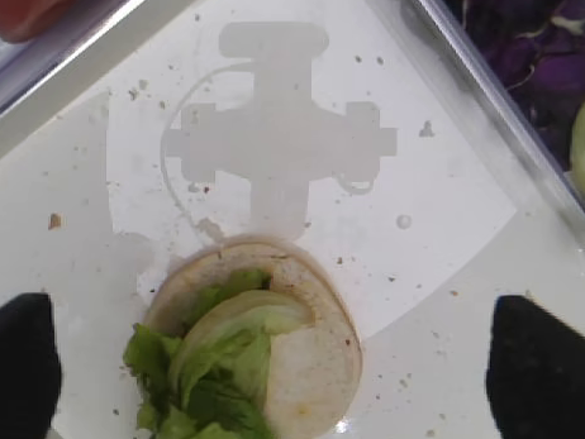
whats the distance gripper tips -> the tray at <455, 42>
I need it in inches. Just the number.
4.5
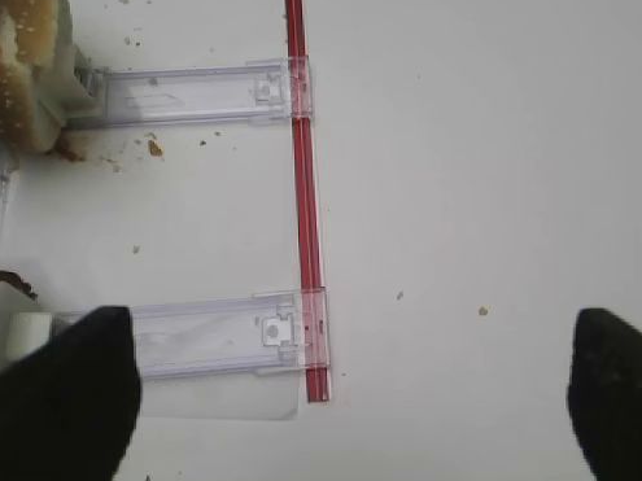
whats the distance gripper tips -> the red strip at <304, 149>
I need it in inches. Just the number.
9.5
